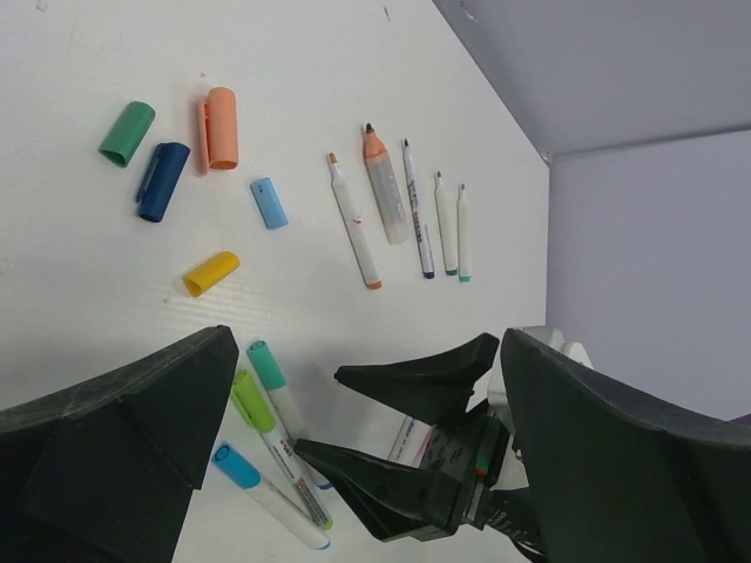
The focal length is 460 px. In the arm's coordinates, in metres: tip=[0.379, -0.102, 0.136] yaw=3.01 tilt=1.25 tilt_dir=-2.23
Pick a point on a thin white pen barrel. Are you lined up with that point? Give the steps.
Thin white pen barrel: at (350, 214)
Where the gripper would land if it went straight down: (148, 328)
Offset right in the picture: about 0.147 m
Offset up in the picture: about 0.085 m
Picture right, in the arm's axes = (cos(yaw), sin(yaw)) = (cos(3.01), sin(3.01)) = (-0.991, 0.131)
Picture up, in the arm's axes = (-sin(yaw), cos(yaw)) = (-0.131, -0.991)
Move = offset right * picture right + offset up * picture up = 0.147 * (-0.991, 0.131) + 0.085 * (-0.131, -0.991) = (-0.157, -0.065) m
Goal = tip + move = (0.379, -0.102) + (-0.157, -0.065) = (0.222, -0.167) m
Length of the move = sqrt((-0.157)^2 + (-0.065)^2) = 0.170 m
Lined up (within 0.02 m)? 0.170 >= 0.02, so no
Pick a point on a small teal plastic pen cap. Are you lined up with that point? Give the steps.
Small teal plastic pen cap: at (259, 352)
Where the gripper would land if it went straight down: (148, 328)
Offset right in the picture: about 0.065 m
Offset up in the picture: about -0.015 m
Picture right, in the arm's axes = (cos(yaw), sin(yaw)) = (cos(3.01), sin(3.01)) = (-0.991, 0.131)
Picture up, in the arm's axes = (-sin(yaw), cos(yaw)) = (-0.131, -0.991)
Move = offset right * picture right + offset up * picture up = 0.065 * (-0.991, 0.131) + (-0.015) * (-0.131, -0.991) = (-0.062, 0.023) m
Goal = tip + move = (0.379, -0.102) + (-0.062, 0.023) = (0.317, -0.079) m
Length of the move = sqrt((-0.062)^2 + 0.023^2) = 0.066 m
Lined up (within 0.02 m)? 0.066 >= 0.02, so no
